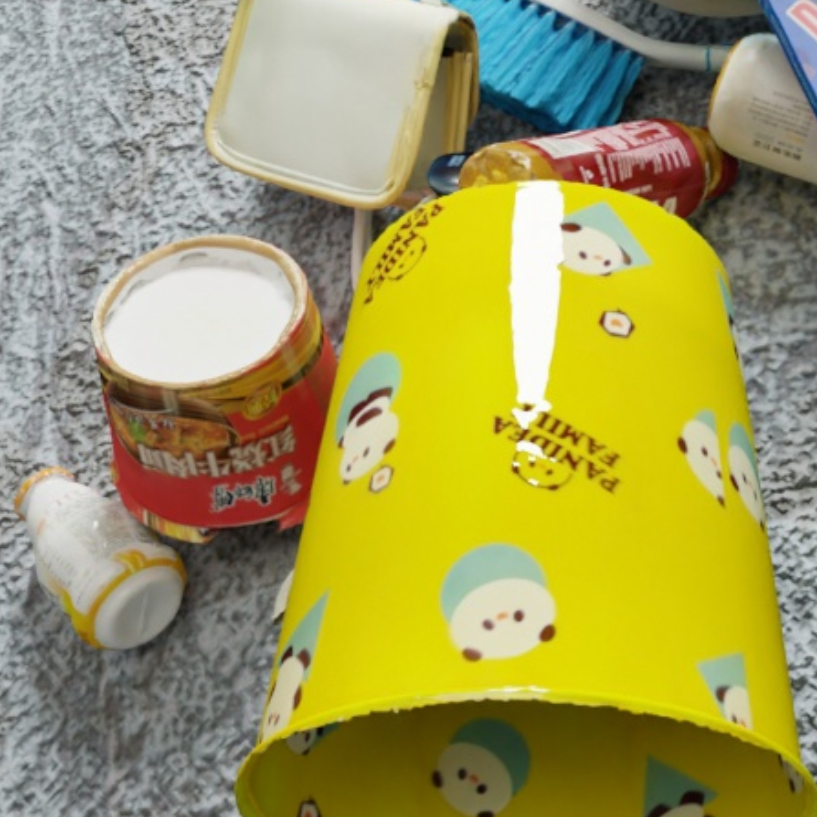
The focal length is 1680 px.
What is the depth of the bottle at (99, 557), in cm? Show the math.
Edge pixels: (18, 491), (171, 623)
True span: about 10.7 cm
Span in pixels = sqrt((171 - 18)^2 + (623 - 491)^2) = 202 px
Distance = focal length * true span / span in pixels = 1680 * 10.7 / 202 = 89.0 cm
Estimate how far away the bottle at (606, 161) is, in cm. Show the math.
Edge pixels: (440, 159), (729, 187)
True span: about 14.9 cm
Span in pixels = sqrt((729 - 440)^2 + (187 - 159)^2) = 290 px
Distance = focal length * true span / span in pixels = 1680 * 14.9 / 290 = 86.3 cm
